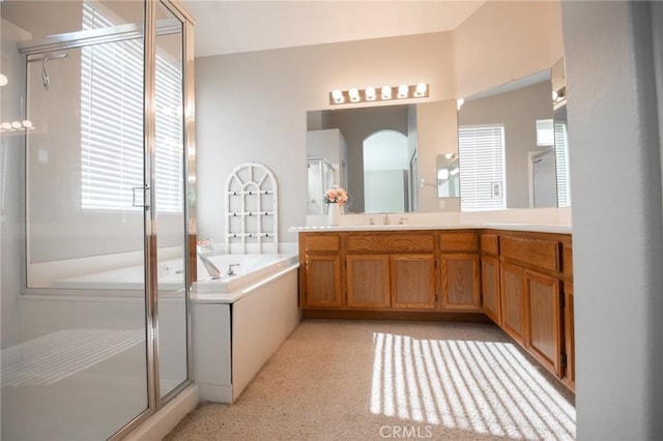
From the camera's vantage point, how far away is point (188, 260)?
5.45ft

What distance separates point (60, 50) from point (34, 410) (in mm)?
1725

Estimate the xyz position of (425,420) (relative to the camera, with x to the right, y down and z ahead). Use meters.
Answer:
(0.42, 0.89, 1.37)

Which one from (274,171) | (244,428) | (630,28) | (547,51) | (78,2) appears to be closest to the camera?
(630,28)

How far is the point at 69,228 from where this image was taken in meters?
1.63

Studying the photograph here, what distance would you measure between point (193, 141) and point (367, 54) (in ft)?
7.47

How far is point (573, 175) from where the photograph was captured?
0.59 metres

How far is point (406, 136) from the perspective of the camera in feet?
10.3

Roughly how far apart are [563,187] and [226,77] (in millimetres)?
3395

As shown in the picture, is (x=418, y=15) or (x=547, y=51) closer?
(x=547, y=51)

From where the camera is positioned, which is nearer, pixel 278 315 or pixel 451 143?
pixel 278 315

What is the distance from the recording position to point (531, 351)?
5.54 ft

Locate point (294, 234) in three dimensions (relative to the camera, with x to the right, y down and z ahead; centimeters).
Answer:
(-39, 15, 330)

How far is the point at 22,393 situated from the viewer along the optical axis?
127 cm

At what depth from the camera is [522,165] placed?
261 centimetres

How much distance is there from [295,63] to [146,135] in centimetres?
233

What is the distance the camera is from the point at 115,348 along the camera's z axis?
150cm

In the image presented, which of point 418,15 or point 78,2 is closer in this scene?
point 78,2

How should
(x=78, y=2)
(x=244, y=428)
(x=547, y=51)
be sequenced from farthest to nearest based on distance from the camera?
(x=547, y=51) > (x=78, y=2) > (x=244, y=428)

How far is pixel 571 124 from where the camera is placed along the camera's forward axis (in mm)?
589

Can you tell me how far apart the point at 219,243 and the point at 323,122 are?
68.9 inches

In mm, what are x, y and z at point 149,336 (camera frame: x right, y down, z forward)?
(-835, 536, 1415)

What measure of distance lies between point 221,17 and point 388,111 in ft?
5.96
